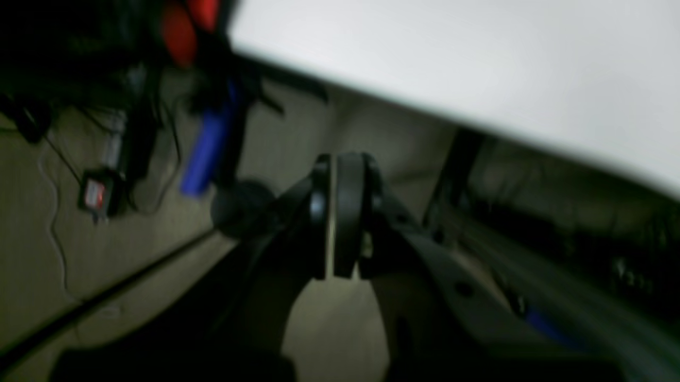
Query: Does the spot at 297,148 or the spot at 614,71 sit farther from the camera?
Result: spot at 297,148
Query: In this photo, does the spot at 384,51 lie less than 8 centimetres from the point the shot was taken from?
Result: no
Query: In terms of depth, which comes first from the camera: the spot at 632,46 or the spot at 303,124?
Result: spot at 632,46
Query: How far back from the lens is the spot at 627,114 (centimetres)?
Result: 15.3
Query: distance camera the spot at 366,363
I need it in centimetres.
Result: 85.7
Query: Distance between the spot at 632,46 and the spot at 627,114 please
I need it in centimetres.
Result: 3.5
